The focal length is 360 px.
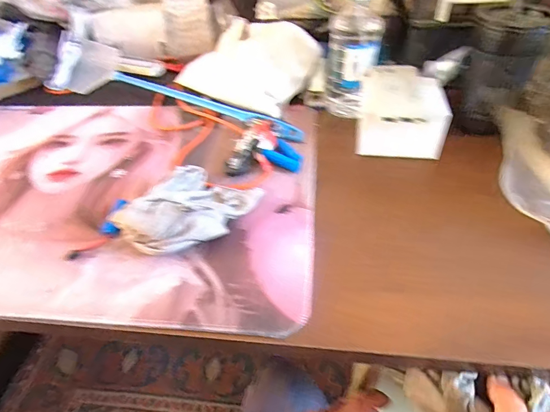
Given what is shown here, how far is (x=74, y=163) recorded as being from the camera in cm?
51.7

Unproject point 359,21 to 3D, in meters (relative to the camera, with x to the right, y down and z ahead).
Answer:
(0.116, -0.253, 0.489)

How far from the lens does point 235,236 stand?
389mm

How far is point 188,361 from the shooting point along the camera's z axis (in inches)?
42.19

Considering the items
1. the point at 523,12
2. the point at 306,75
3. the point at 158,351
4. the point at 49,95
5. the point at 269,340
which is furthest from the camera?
the point at 158,351

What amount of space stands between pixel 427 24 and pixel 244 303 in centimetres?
52.1

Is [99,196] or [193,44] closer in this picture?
[99,196]

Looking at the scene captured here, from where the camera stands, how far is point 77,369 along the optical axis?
1.089m

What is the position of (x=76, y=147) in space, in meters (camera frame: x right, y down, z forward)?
(-0.305, -0.090, 0.546)

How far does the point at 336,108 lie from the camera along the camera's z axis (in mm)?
588

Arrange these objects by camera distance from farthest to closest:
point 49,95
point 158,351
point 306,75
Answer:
point 158,351 → point 49,95 → point 306,75

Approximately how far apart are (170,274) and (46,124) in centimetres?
43.1

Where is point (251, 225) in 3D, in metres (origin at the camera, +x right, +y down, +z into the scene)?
(-0.026, 0.022, 0.400)

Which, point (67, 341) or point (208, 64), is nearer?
point (208, 64)

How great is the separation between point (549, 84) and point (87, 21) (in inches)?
32.63

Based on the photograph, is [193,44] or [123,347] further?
[123,347]

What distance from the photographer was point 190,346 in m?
1.092

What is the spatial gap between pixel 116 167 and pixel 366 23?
1.320ft

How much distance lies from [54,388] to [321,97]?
110.6cm

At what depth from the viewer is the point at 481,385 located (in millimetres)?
302

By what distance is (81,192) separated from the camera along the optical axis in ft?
1.538

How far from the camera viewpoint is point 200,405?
0.987 metres

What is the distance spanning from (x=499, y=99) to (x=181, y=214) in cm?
45.8
